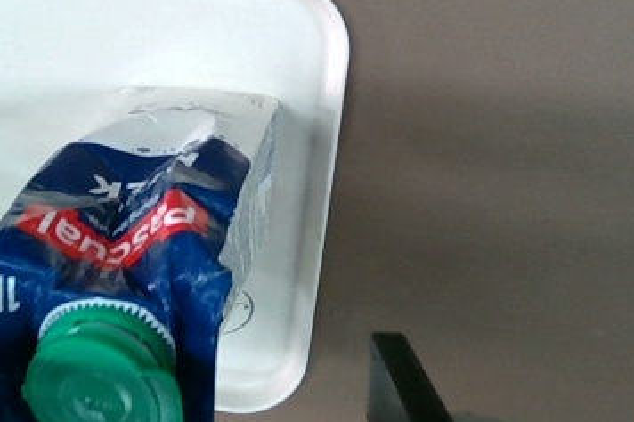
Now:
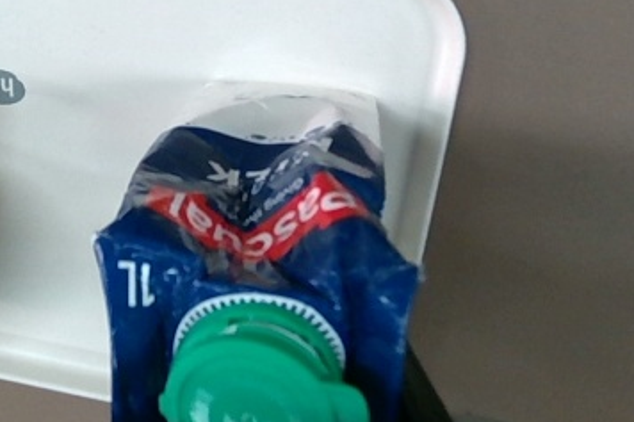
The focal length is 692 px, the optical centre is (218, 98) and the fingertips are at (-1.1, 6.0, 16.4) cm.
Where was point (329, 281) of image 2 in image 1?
[161, 286]
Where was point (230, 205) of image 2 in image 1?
[104, 217]
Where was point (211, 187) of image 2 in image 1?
[90, 201]
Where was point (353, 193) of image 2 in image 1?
[199, 206]
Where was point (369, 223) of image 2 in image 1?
[197, 236]
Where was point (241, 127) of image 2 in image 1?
[129, 141]
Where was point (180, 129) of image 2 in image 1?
[73, 145]
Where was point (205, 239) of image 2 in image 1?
[71, 251]
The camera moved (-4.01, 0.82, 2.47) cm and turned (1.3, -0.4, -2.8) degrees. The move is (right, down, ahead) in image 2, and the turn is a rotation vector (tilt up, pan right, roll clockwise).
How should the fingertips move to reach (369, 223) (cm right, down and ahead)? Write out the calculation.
In image 1: (197, 236)
Lens distortion: small
Without the rotation = (197, 236) rotated by (-1.3, 0.4, 2.8) degrees = (195, 251)
Disparity in x = 195 - 369 = -174 px
Pixels from centre = 195 - 218 = -23 px
Depth = (focal length * move right - pixels from centre * move ahead) / disparity = (692 * (-4.01) - (-23) * 2.47) / (-174) = (-2774.92 - (-56.81)) / (-174) = -2718.11 / (-174) = 15.6 cm
Right of the camera = (x - centre x) * depth / focal length = (369 - 218) * 15.6 / 692 = 3.4 cm
Down from the camera = (y - centre y) * depth / focal length = (223 - 98) * 15.6 / 692 = 2.8 cm
From the fingertips = (right, down, depth) - fingertips = (3.4, 2.8, 15.6) - (-1.1, 6.0, 16.4) = (4.5, -3.2, -0.8) cm
Would the fingertips close on that exact spot? no
